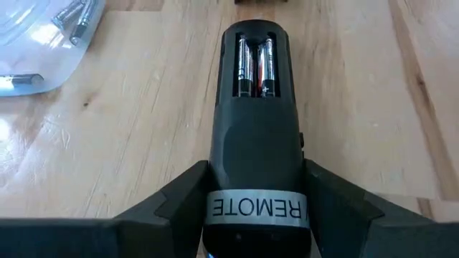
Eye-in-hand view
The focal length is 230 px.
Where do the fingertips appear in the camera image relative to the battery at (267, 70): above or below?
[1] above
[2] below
[2]
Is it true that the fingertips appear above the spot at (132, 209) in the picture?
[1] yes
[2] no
[1]
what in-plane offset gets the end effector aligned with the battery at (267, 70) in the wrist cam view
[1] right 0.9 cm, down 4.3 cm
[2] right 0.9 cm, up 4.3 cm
[2]
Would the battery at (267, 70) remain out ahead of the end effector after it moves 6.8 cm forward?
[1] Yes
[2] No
[2]
